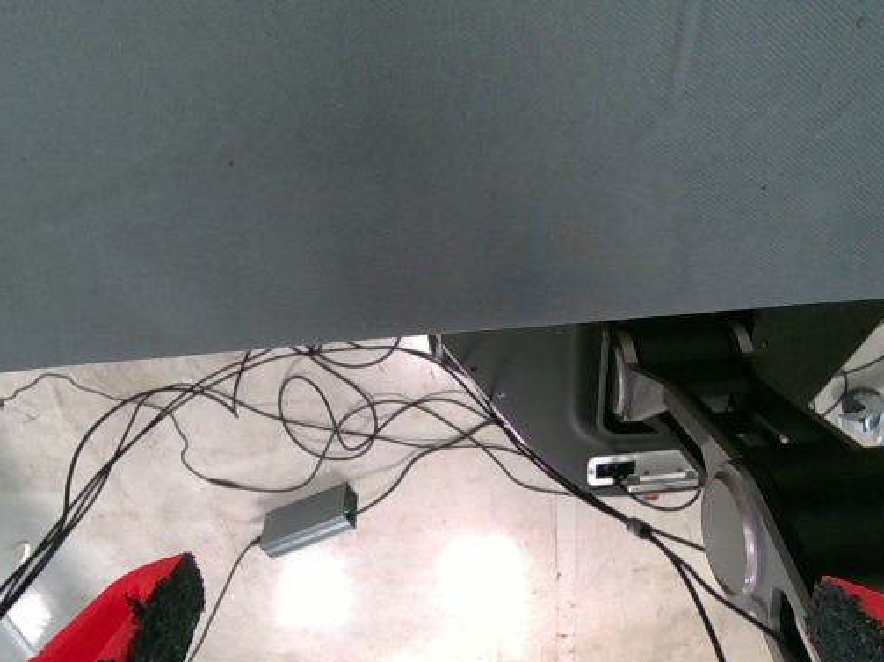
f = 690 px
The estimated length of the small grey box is 0.21 m.
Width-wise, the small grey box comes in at 0.10 m.
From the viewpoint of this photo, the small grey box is 1.40 m away.
